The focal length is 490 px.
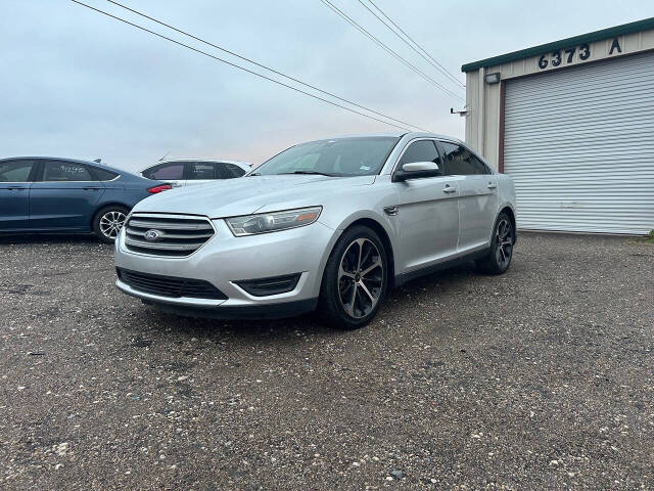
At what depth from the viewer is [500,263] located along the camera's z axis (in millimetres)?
5918

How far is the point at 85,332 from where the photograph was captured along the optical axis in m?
3.74

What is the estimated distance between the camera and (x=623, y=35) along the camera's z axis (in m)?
10.1

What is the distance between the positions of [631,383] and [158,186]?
24.3ft

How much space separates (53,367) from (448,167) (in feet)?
12.7

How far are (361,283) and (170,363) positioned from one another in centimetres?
147

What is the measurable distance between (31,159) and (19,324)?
5049 millimetres

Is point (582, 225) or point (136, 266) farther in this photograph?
point (582, 225)

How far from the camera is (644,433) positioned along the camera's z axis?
234 centimetres

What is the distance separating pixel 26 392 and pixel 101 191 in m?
5.92

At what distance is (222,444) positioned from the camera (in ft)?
7.41

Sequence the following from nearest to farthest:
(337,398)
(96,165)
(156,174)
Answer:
1. (337,398)
2. (96,165)
3. (156,174)

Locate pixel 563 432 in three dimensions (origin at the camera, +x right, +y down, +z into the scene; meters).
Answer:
(1.13, 0.89, 2.35)

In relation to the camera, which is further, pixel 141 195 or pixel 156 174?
pixel 156 174

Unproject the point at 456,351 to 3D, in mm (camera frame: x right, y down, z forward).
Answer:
(877, 718, 3354)

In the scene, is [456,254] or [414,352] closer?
[414,352]

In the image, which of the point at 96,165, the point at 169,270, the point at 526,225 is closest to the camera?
the point at 169,270

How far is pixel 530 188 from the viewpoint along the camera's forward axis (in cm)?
1218

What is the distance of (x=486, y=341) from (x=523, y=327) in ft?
1.62

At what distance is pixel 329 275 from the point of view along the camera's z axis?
3455 millimetres

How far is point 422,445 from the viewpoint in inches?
88.4

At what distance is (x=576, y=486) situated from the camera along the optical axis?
1953 millimetres

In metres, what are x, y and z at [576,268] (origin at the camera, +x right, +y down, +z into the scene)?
(3.28, 0.30, 6.48)
